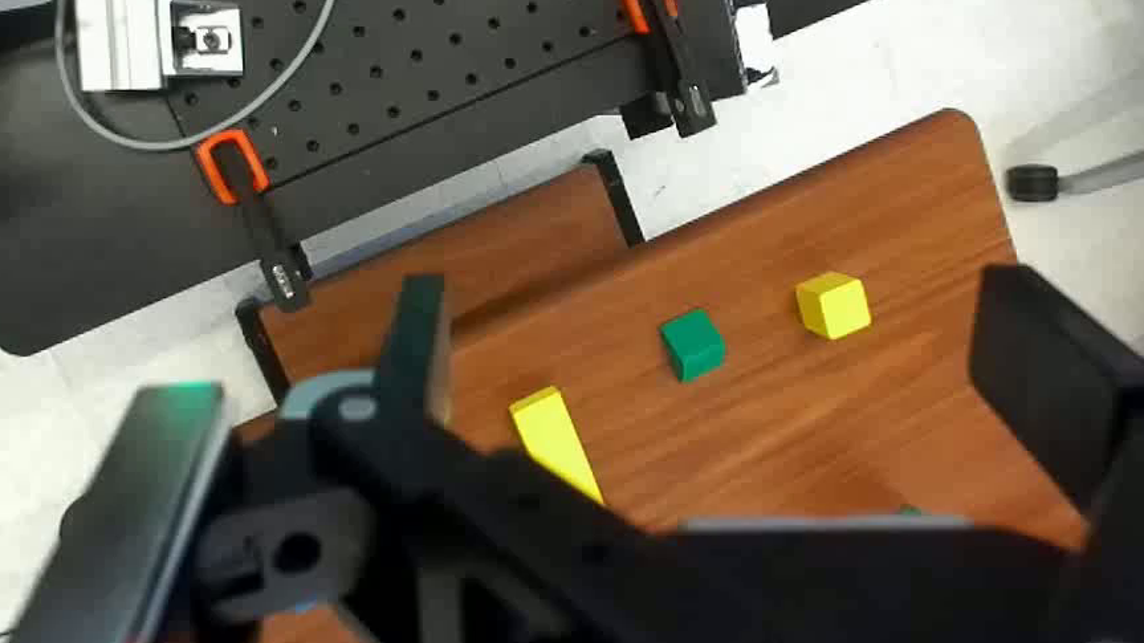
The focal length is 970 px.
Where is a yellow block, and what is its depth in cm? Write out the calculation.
Position in the image: (830, 297)
Endpoints: (825, 273), (841, 337)
Size in the image = √((841 - 825)² + (337 - 273)²) = 66 px
True size ≈ 4.0 cm
Distance from the camera = focal length · true size / size in the image = 970 · 4.0 / 66 = 58.8 cm
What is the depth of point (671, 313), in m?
0.592
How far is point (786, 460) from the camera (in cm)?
61.8
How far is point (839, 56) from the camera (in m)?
1.443
